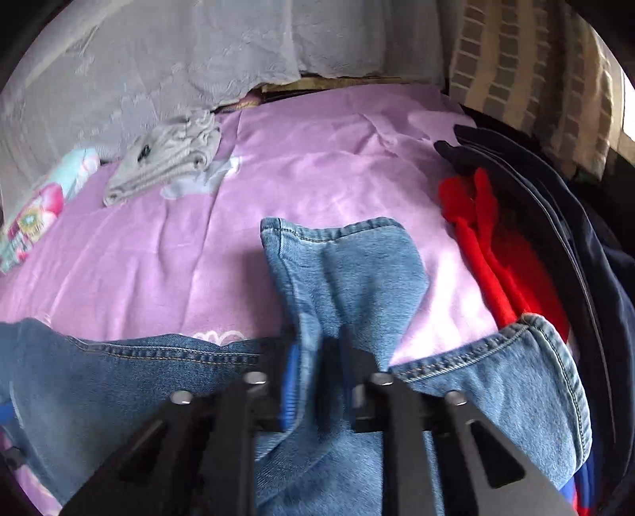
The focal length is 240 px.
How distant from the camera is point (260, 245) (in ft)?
0.672

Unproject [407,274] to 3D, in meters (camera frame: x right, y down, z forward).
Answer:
(0.054, 0.002, 0.144)

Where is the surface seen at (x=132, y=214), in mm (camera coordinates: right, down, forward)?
(-285, -86, 286)

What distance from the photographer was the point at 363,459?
0.288 feet

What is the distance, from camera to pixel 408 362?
0.123 meters

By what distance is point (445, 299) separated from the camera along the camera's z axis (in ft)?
0.494

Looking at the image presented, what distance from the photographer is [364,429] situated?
67 millimetres

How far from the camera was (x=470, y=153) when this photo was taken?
0.694 feet

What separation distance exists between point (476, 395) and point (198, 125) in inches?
20.19

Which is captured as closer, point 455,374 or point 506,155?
point 455,374

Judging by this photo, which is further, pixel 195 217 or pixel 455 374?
pixel 195 217

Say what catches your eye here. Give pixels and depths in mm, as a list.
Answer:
- red cloth [488, 254]: 167 mm

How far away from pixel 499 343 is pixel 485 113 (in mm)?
445

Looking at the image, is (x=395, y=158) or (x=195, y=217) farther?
(x=395, y=158)

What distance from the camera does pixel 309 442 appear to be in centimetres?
9.5

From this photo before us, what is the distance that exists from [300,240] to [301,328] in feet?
0.226

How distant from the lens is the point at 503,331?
12.6 centimetres

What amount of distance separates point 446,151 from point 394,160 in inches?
3.15
